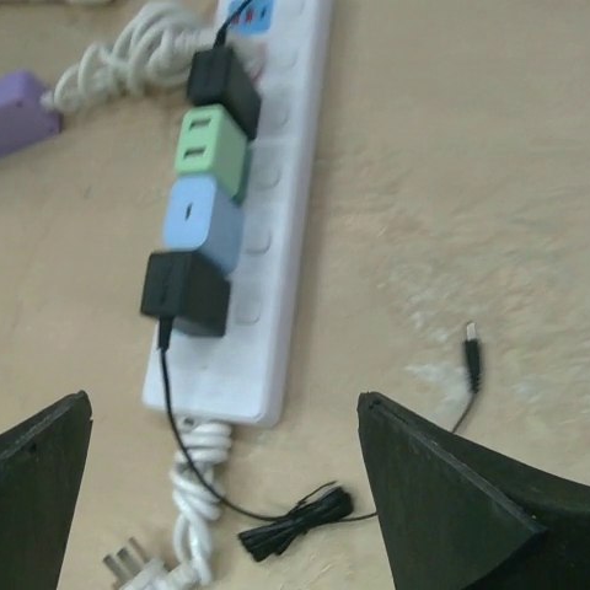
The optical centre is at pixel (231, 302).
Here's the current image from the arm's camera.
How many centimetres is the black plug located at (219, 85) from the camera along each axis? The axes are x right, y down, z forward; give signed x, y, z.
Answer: (-0.7, -11.9, 29.1)
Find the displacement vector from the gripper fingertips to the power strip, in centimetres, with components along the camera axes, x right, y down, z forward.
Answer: (-0.1, 1.0, 14.6)
